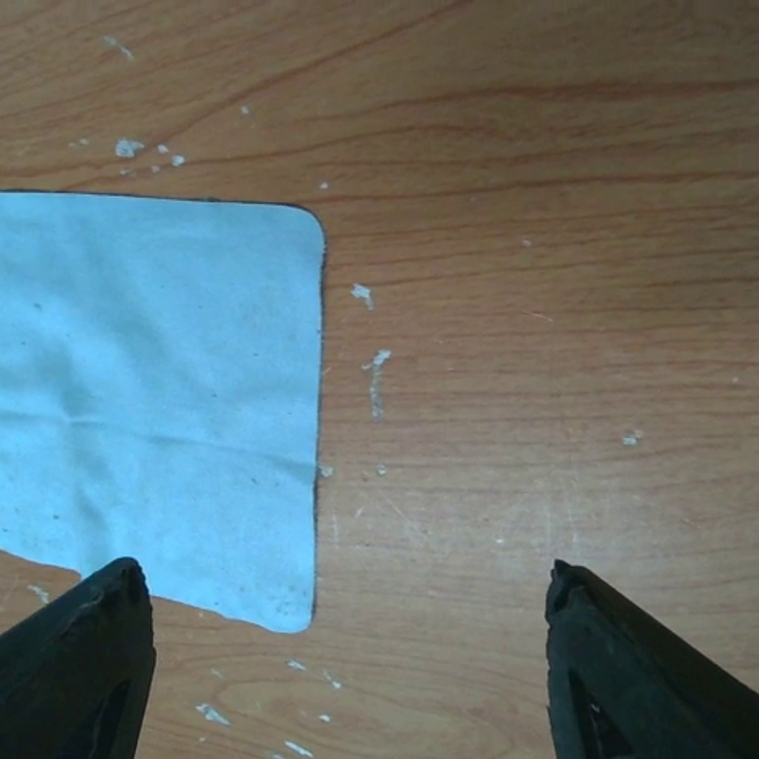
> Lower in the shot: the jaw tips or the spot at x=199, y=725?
the spot at x=199, y=725
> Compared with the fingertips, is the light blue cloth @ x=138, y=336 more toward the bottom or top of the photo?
top
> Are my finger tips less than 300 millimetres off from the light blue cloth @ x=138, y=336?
yep
